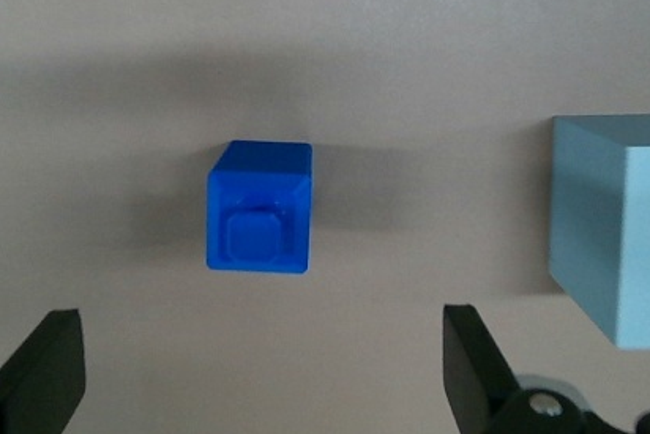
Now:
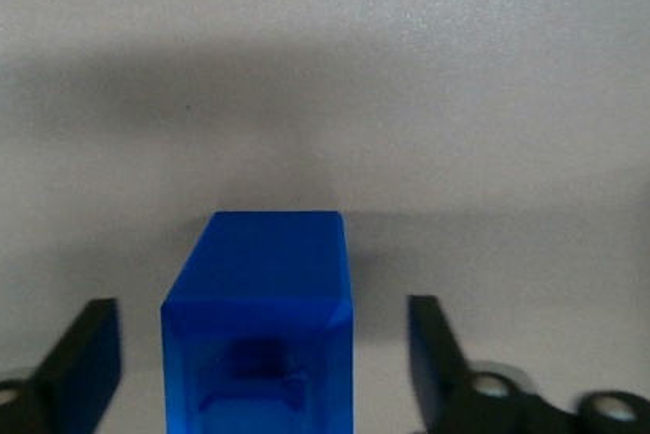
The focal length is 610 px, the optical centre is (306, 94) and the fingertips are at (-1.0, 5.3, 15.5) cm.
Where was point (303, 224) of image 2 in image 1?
[287, 147]
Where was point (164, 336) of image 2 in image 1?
[209, 187]
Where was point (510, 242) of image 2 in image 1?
[415, 168]
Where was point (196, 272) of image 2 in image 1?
[226, 162]
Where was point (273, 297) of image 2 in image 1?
[268, 171]
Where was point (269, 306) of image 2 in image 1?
[266, 175]
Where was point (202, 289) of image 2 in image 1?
[231, 168]
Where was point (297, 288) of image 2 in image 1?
[281, 169]
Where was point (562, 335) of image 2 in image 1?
[443, 228]
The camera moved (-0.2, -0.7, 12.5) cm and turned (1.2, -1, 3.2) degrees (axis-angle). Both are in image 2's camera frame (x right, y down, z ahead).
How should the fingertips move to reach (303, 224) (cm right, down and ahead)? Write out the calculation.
Same point in image 1: (287, 147)
Lens distortion: small
Corrected for the turn = (287, 147) rotated by (-1.2, 1, -3.2) degrees = (301, 161)
Disparity in y = 161 − 224 = -63 px
Pixels from centre = 161 − 94 = 67 px
Depth = (focal length × move down − pixels from centre × move ahead) ÷ disparity = (610 × (-0.7) − 67 × 12.5) ÷ (-63) = (-427 − 837.5) ÷ (-63) = -1264.5 ÷ (-63) = 20.1 cm
Right of the camera = (x − centre x) × depth ÷ focal length = (303 − 306) × 20.1 ÷ 610 = -0.1 cm
Down from the camera = (y − centre y) × depth ÷ focal length = (224 − 94) × 20.1 ÷ 610 = 4.3 cm
From the fingertips = (right, down, depth) − fingertips = (-0.1, 4.3, 20.1) − (-1.0, 5.3, 15.5) = (0.9, -1.0, 4.6) cm
Between the fingers? no
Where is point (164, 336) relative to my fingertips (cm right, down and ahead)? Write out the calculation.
Same point in image 1: (209, 187)
Lens distortion: small
Corrected for the turn = (209, 187) rotated by (-1.2, 1, -3.2) degrees = (225, 205)
Disparity in y = 205 − 336 = -131 px
Pixels from centre = 205 − 94 = 111 px
Depth = (focal length × move down − pixels from centre × move ahead) ÷ disparity = (610 × (-0.7) − 111 × 12.5) ÷ (-131) = (-427 − 1387.5) ÷ (-131) = -1814.5 ÷ (-131) = 13.9 cm
Right of the camera = (x − centre x) × depth ÷ focal length = (164 − 306) × 13.9 ÷ 610 = -3.2 cm
Down from the camera = (y − centre y) × depth ÷ focal length = (336 − 94) × 13.9 ÷ 610 = 5.5 cm
From the fingertips = (right, down, depth) − fingertips = (-3.2, 5.5, 13.9) − (-1.0, 5.3, 15.5) = (-2.2, 0.2, -1.6) cm
Between the fingers? maybe
